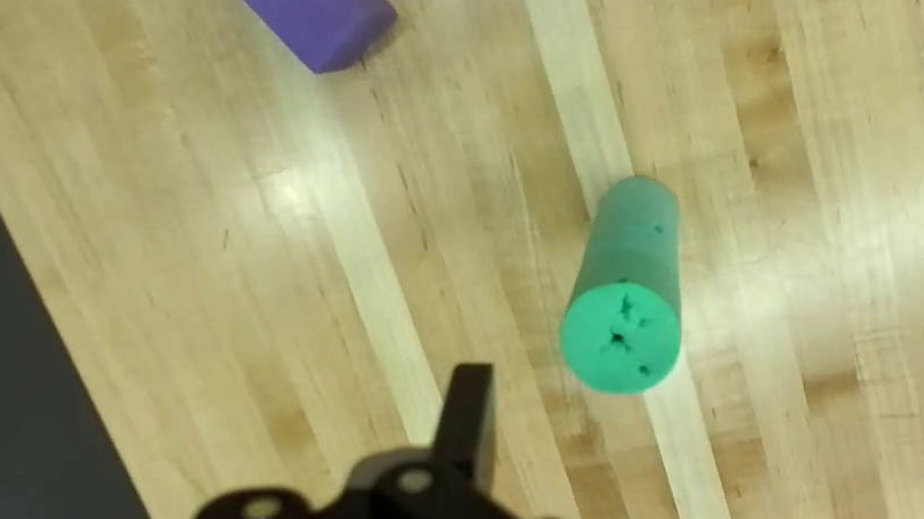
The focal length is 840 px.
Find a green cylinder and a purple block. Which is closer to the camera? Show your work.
Green cylinder: pixel (621, 318), depth ≈ 25.8 cm
Purple block: pixel (326, 13), depth ≈ 35.4 cm
Comparison: 25.8 < 35.4
Closer to the camera: green cylinder
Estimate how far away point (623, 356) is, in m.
0.262
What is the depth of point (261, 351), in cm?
46.0
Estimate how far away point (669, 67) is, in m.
0.382
